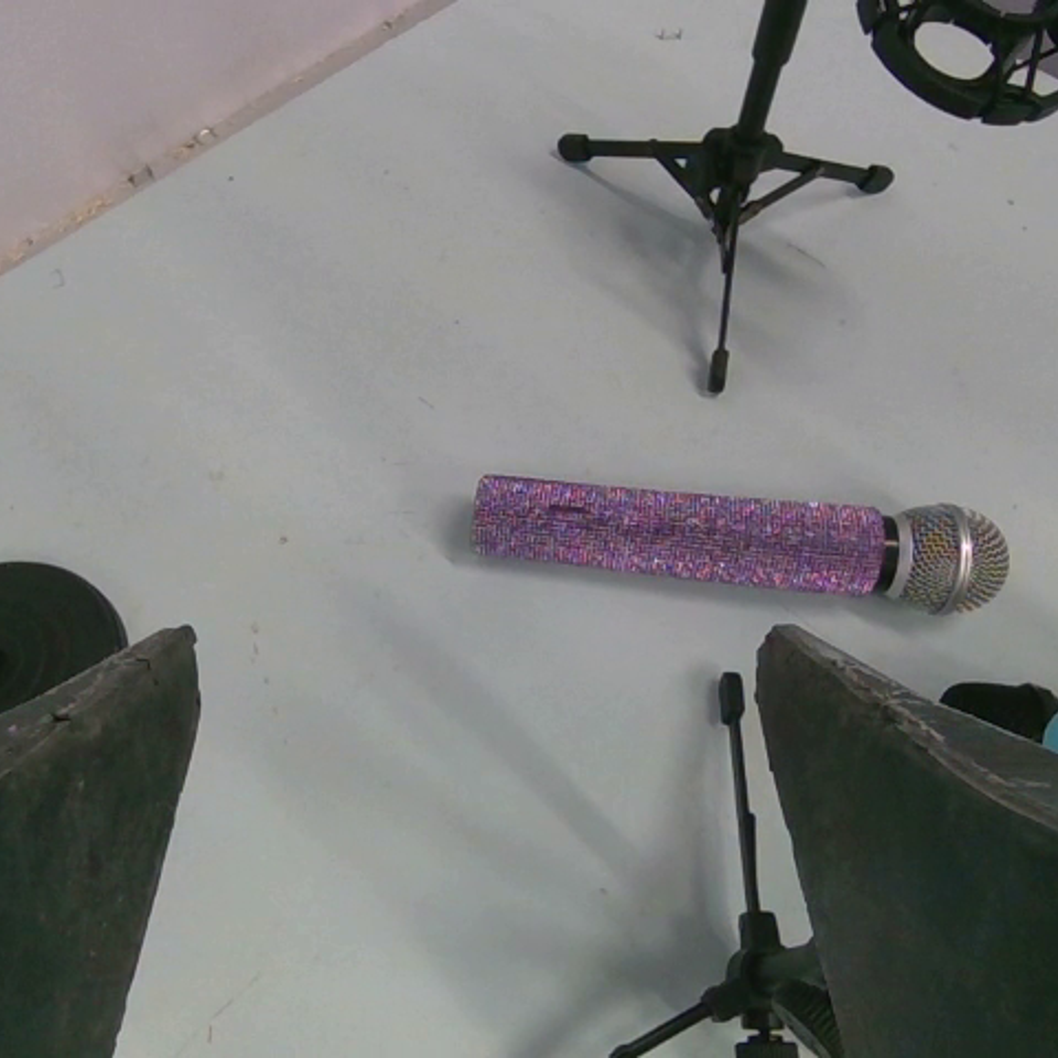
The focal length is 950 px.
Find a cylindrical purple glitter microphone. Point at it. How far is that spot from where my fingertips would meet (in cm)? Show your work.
Where the fingertips would meet: at (477, 652), depth ~ 14.9 cm
Cylindrical purple glitter microphone: at (924, 556), depth ~ 41.0 cm
Forward = object depth - fingertip depth = 41.0 - 14.9 = 26.1 cm
Right of the fingertips ~ 19.1 cm
Down from the fingertips ~ -0.8 cm
Distance = sqrt(forward**2 + right**2 + down**2) = sqrt(26.1**2 + 19.1**2 + (-0.8)**2) = 32.4 cm
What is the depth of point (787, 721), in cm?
13.4
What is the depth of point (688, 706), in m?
0.422
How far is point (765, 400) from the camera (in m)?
0.500
